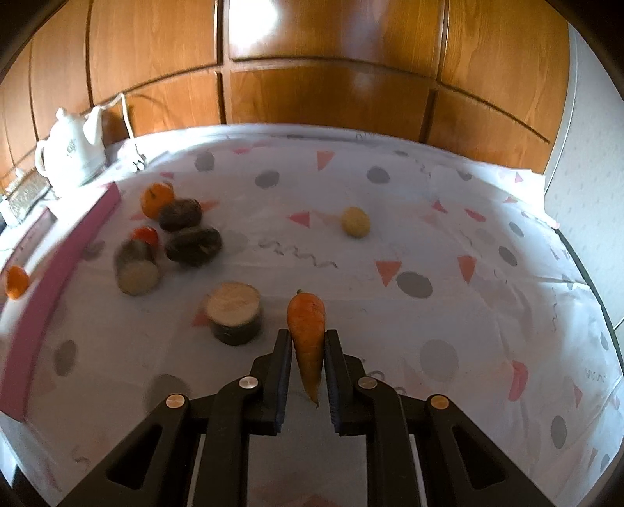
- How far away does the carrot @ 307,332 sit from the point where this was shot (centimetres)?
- 11.6 cm.
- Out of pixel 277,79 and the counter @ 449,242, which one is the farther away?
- Pixel 277,79.
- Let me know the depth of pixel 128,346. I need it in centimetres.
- 12.2 cm.
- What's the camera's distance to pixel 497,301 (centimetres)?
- 16.8 cm.
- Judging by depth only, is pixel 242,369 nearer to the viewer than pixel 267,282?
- Yep.
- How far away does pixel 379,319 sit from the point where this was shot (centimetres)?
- 15.5 cm.
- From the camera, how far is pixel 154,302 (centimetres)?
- 14.9 cm.
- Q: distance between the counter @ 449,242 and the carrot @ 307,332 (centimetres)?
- 19.1 cm.
